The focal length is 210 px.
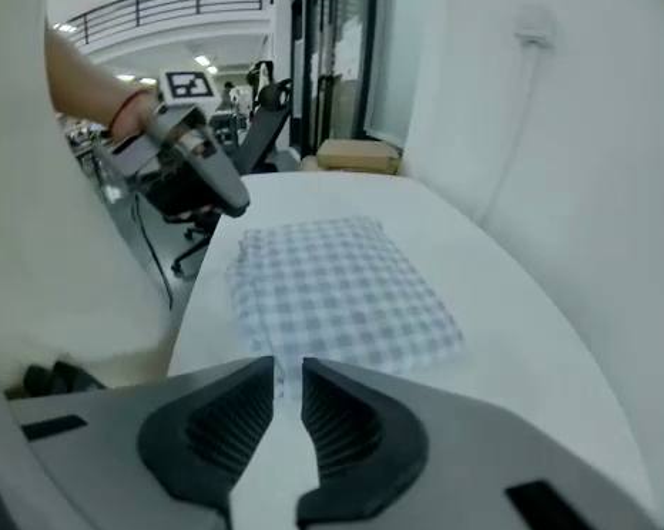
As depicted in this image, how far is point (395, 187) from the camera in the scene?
60.7 cm

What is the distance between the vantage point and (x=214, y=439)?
62 millimetres

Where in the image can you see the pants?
[338, 288]

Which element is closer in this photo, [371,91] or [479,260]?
[479,260]

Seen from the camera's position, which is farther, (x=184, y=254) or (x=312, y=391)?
(x=184, y=254)

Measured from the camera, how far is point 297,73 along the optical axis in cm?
262.1

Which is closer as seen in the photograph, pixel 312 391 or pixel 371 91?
pixel 312 391

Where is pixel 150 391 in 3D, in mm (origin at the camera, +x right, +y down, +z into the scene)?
(-65, 49, 56)

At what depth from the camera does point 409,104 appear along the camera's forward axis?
1.083m

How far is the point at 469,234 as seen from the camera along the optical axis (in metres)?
0.447

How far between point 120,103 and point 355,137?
1673mm

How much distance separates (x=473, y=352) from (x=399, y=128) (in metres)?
1.406

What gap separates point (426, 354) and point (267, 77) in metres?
4.158

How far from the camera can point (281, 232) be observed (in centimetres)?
35.2

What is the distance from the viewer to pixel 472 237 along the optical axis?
0.441m

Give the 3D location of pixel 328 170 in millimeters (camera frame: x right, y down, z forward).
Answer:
(-6, -355, 768)

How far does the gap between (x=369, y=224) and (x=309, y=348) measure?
270 mm

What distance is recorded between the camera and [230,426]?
0.072 meters
